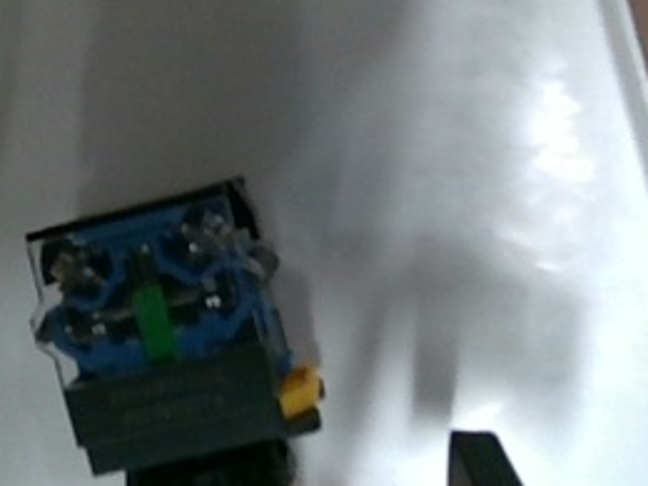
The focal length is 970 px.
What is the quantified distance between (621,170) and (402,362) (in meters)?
0.05

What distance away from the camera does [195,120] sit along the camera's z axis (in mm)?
180

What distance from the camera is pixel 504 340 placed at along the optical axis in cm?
18.7

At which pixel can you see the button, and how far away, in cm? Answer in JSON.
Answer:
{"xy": [188, 467], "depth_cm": 16.1}

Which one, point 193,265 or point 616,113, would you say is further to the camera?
point 616,113

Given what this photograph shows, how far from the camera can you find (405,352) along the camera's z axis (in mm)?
187

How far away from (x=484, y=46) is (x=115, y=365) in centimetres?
8.6

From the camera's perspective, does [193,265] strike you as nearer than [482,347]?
Yes

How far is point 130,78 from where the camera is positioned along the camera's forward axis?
17.9cm

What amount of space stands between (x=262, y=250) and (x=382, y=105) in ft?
0.12

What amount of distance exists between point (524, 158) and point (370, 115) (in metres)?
0.03

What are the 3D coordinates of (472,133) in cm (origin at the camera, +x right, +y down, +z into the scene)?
(2.7, -2.1, 17.9)

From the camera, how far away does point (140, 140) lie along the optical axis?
18.1 centimetres

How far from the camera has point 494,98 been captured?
0.18m

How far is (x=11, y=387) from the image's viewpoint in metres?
0.19

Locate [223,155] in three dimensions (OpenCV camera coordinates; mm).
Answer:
(-19, -17, 181)

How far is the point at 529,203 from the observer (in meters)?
0.18
